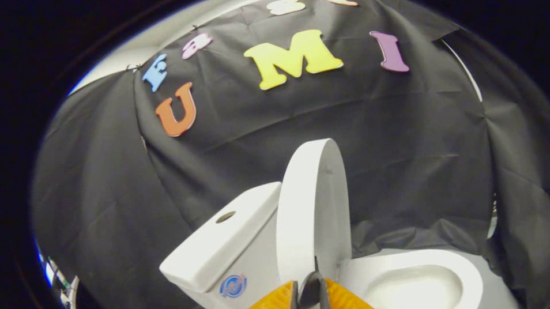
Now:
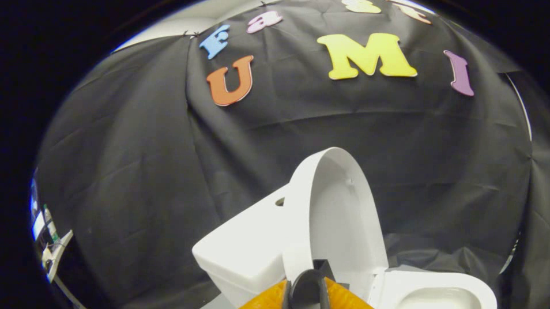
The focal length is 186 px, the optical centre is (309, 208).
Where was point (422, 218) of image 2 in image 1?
[388, 201]
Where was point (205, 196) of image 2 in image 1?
[182, 223]
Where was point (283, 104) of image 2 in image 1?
[226, 123]
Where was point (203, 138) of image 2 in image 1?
[165, 170]
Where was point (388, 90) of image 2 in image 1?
[318, 87]
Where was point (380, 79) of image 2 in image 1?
[308, 79]
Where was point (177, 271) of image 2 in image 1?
[176, 297]
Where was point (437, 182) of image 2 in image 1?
[392, 164]
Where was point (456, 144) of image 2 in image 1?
[402, 122]
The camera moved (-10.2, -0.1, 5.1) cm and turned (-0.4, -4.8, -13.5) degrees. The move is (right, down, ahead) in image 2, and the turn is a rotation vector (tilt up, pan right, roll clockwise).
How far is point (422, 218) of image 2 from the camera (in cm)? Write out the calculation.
Same point in image 1: (388, 201)
Lens distortion: too large to triangulate
Depth by eye ~ 87.7 cm
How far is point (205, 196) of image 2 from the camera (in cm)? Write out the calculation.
Same point in image 1: (182, 223)
Lens distortion: too large to triangulate
Depth by eye ~ 96.2 cm
